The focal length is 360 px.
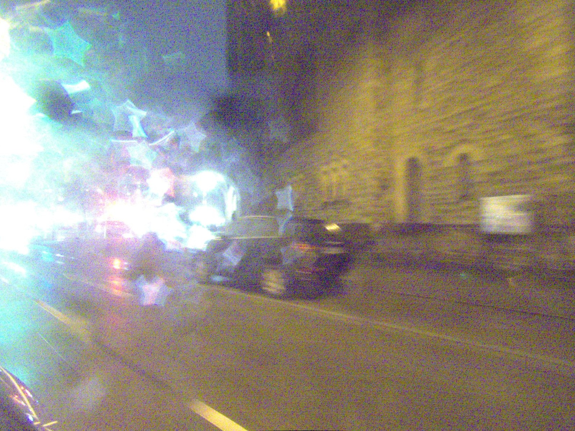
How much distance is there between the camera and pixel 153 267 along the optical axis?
12749mm

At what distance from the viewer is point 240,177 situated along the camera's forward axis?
28.5m

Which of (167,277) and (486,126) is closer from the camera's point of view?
(486,126)

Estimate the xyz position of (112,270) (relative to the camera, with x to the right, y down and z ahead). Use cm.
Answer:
(-550, 169, 1162)

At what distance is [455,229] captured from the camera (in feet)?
36.3

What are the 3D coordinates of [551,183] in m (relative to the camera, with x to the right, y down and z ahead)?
(6.37, -0.75, 8.34)

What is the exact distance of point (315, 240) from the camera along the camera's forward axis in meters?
6.74

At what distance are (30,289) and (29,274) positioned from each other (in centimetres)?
304

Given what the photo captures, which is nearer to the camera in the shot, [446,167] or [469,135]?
[469,135]

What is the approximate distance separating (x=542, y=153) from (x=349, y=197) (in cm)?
774

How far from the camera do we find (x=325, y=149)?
58.2ft

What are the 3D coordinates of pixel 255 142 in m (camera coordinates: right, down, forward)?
(-2.50, -5.72, 28.93)

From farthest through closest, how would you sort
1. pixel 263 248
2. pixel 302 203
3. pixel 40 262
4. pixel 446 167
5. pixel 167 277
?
1. pixel 302 203
2. pixel 40 262
3. pixel 167 277
4. pixel 446 167
5. pixel 263 248

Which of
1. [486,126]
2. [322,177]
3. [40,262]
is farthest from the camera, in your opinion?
[322,177]

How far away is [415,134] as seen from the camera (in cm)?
1299

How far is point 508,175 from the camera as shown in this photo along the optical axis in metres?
9.45

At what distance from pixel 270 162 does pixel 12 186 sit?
224ft

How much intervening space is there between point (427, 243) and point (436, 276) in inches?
147

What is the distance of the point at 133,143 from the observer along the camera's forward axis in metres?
24.4

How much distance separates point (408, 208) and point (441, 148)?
9.26ft

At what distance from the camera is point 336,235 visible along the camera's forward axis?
6.92 m

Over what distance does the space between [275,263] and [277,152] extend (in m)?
19.0

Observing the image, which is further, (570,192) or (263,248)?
(570,192)
